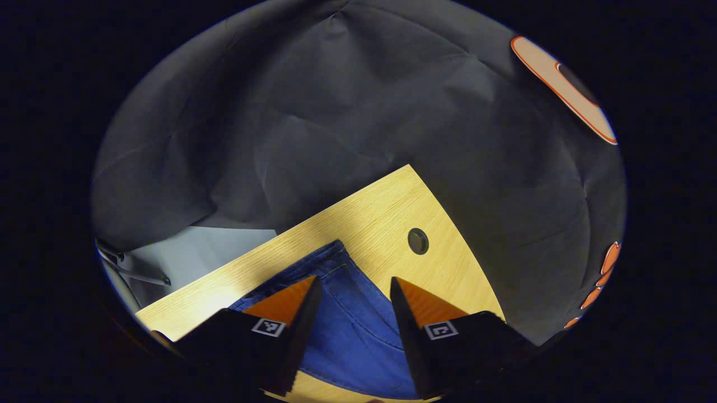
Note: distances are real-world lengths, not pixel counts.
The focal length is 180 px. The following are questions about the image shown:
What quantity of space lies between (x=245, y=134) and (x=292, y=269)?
485mm

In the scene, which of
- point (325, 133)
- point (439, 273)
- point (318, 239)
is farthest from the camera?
point (325, 133)

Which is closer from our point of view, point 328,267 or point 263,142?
point 328,267

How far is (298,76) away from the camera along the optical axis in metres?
0.308

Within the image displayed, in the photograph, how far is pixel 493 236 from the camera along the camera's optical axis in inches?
14.48

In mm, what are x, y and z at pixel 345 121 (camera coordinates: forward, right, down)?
(420, -32, -247)

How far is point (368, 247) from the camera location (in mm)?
284

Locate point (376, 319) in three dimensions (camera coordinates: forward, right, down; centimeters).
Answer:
(21.5, 2.7, 19.5)

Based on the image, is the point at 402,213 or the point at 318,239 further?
the point at 402,213

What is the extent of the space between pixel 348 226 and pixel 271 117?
1.334 ft

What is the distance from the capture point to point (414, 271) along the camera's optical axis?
0.305 metres

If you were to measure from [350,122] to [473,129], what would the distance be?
11.72 inches

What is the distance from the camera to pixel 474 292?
1.184 ft

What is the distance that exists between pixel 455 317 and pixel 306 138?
531mm

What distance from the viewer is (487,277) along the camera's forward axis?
436 millimetres

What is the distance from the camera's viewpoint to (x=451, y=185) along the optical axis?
399 mm

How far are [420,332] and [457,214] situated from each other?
44.4 centimetres

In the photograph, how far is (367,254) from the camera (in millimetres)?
276

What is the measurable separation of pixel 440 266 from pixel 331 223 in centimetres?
26.1

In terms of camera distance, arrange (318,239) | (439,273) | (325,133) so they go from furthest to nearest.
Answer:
(325,133)
(439,273)
(318,239)

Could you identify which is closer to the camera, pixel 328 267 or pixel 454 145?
pixel 328 267

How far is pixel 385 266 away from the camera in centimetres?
28.1

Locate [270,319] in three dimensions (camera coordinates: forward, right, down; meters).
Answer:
(0.069, -0.048, 0.071)
